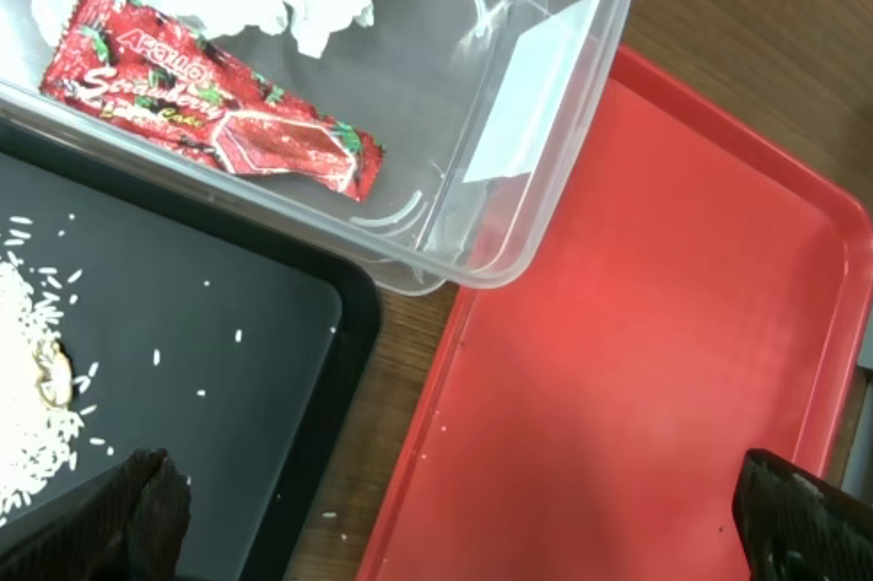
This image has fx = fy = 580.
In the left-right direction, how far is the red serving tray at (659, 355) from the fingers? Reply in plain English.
Measured sideways from the fingers, the position of the red serving tray at (659, 355) is 122 millimetres right.
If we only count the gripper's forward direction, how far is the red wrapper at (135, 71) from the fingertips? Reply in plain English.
The axial distance from the jaws to the red wrapper at (135, 71) is 177 millimetres.
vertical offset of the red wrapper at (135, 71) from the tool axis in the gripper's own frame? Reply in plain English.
The up/down move of the end effector in its own frame that lines it up with the red wrapper at (135, 71) is 45 millimetres up.
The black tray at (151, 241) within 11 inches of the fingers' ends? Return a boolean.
True
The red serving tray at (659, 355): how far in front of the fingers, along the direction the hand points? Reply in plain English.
Looking down the gripper's axis, the fingertips are behind the red serving tray at (659, 355) by 225 millimetres.
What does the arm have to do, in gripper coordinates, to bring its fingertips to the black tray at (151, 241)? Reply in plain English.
Using the gripper's own axes, the move from the fingertips to the black tray at (151, 241) is 133 millimetres left, 23 millimetres down and 157 millimetres forward.
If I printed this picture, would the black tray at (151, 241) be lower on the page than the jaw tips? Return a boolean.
False.
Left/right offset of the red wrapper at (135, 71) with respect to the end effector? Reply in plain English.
Laterally, the red wrapper at (135, 71) lies away from the gripper tips by 134 millimetres left.
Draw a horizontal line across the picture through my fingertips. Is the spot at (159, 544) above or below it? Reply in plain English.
The spot at (159, 544) appears below the fingertips in the picture.
